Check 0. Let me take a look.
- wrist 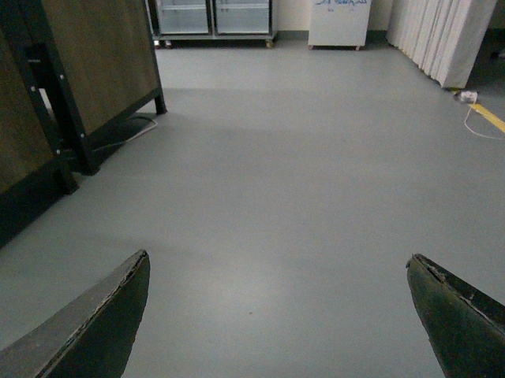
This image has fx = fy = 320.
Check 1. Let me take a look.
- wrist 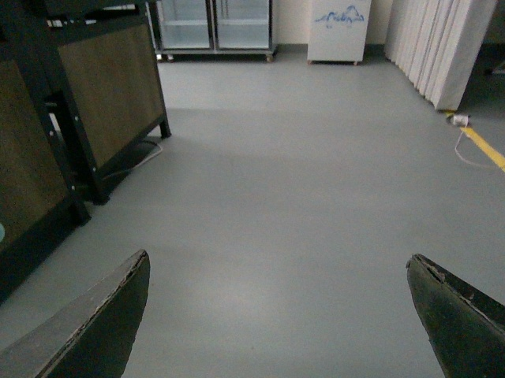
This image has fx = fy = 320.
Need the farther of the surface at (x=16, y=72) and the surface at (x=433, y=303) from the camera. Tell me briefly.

The surface at (x=16, y=72) is more distant.

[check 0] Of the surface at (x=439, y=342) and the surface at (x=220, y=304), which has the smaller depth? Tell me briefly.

That's the surface at (x=439, y=342).

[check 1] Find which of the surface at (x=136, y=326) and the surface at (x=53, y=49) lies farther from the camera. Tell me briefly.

Looks like the surface at (x=53, y=49).

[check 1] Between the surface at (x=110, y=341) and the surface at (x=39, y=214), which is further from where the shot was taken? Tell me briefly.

That's the surface at (x=39, y=214).

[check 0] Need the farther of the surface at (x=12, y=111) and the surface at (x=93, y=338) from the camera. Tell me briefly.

My answer is the surface at (x=12, y=111).

